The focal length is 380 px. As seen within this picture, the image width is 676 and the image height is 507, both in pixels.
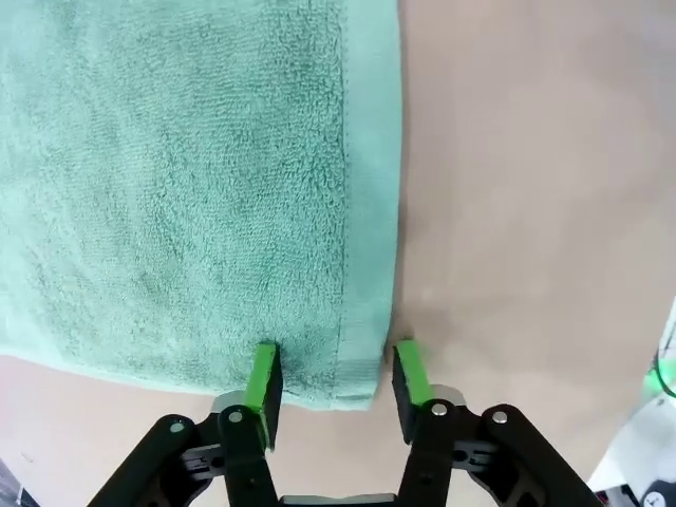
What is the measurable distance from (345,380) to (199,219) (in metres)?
0.091

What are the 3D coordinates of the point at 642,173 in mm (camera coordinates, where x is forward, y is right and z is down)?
(112, 119, -34)

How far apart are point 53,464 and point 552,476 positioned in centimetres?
38.9

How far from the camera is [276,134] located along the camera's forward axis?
0.123m

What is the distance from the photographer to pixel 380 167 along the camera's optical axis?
0.124 meters

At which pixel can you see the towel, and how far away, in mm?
(191,190), 134 mm

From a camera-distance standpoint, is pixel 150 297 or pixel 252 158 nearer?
pixel 252 158

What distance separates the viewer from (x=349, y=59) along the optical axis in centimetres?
11.2

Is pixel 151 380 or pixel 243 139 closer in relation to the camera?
pixel 243 139

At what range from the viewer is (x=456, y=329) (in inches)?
5.73

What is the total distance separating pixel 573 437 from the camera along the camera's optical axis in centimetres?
16.6

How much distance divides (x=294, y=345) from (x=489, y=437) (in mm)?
88

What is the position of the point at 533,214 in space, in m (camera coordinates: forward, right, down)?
(0.125, 0.071, -0.016)

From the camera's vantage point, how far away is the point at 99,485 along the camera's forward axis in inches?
9.64

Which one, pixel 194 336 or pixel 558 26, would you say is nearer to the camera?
pixel 558 26

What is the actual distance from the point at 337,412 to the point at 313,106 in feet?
0.434

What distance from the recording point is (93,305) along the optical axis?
0.161 metres

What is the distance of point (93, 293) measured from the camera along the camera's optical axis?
158 millimetres
